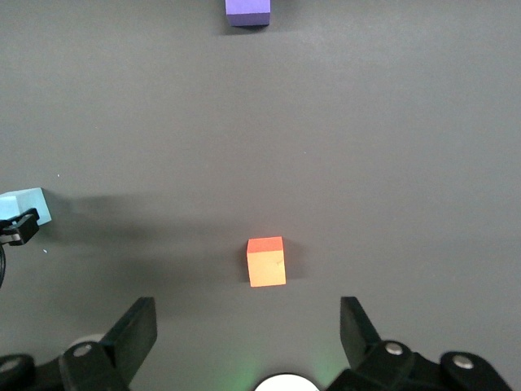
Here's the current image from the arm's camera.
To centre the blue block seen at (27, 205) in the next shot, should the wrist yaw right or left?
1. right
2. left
2. left
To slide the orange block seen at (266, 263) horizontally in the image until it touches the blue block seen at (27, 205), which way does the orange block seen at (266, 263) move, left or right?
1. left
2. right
1. left
